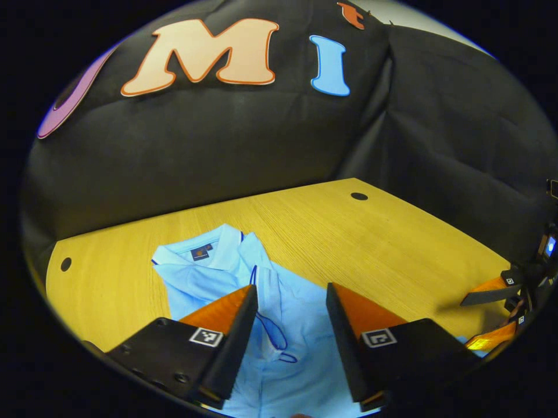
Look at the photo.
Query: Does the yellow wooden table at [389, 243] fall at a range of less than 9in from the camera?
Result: no
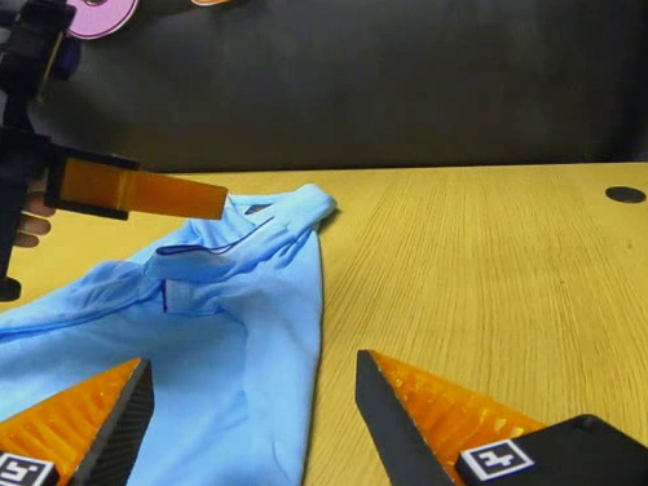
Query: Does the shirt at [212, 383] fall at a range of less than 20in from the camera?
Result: yes
